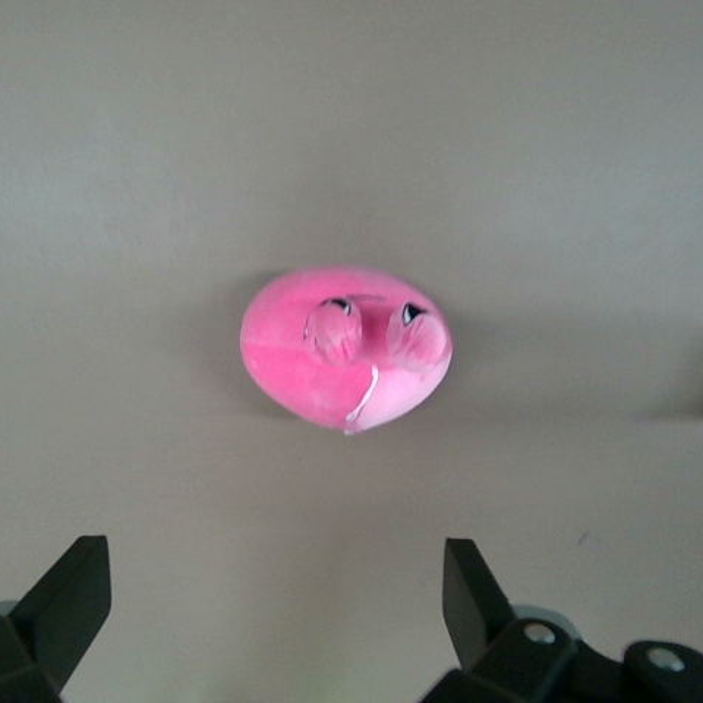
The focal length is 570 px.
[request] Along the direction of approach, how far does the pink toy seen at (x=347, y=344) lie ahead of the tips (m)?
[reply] 0.259m
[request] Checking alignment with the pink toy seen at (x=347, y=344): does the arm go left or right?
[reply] right
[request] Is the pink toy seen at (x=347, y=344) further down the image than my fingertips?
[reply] no
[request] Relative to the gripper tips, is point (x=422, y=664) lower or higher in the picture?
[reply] lower
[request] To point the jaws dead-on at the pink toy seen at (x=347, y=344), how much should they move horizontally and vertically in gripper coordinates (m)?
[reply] 0.036m right, 0.049m up
